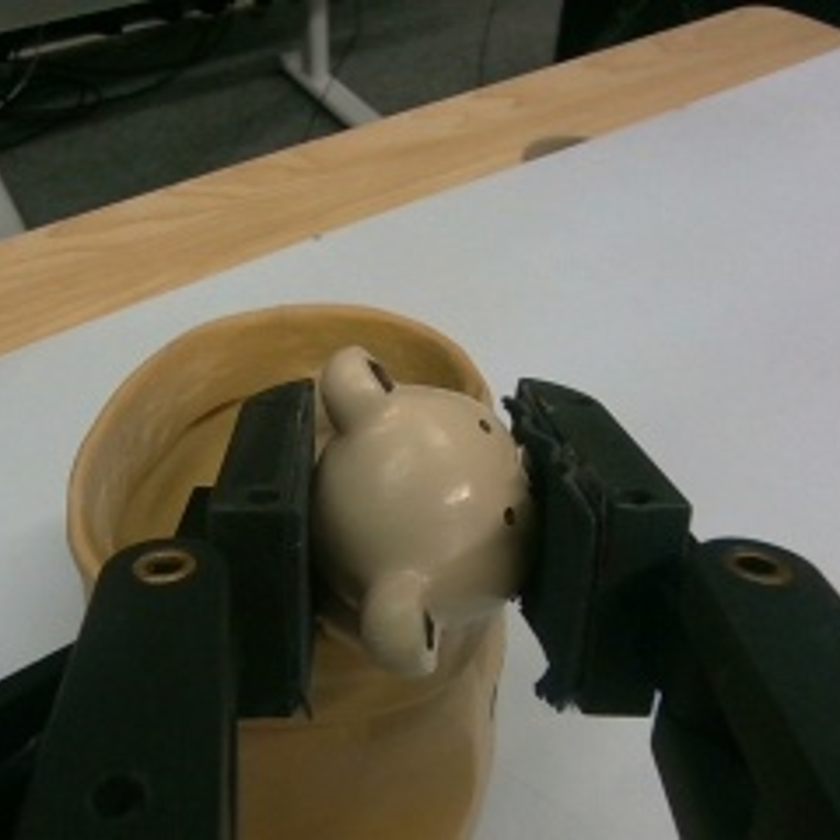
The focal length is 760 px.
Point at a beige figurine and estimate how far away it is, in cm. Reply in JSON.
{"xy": [421, 505], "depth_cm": 8.5}
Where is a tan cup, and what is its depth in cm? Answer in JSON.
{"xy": [372, 768], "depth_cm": 9.7}
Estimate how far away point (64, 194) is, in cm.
148.1
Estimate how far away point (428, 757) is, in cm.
10.0
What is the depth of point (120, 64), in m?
1.850
